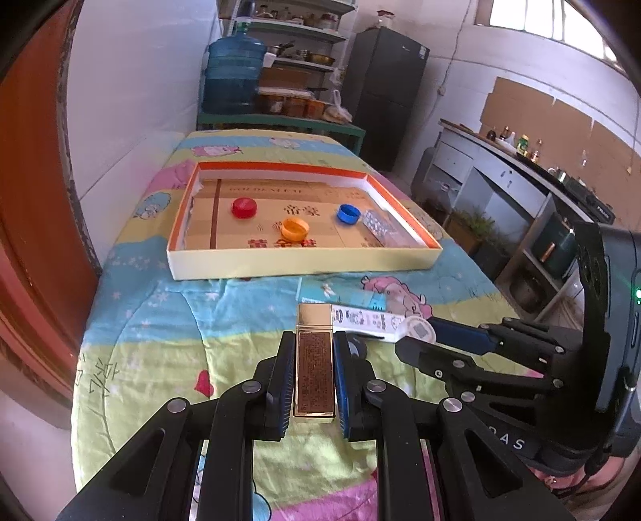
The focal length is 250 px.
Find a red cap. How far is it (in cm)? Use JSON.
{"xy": [244, 207], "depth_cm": 27.4}
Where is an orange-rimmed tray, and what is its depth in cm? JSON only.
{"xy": [305, 265], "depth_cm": 23.1}
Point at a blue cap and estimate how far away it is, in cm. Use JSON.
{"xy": [349, 213], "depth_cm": 33.8}
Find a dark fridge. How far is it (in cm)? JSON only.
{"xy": [385, 92], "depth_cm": 168.6}
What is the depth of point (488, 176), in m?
1.02
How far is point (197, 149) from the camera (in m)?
0.48
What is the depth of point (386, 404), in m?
0.07
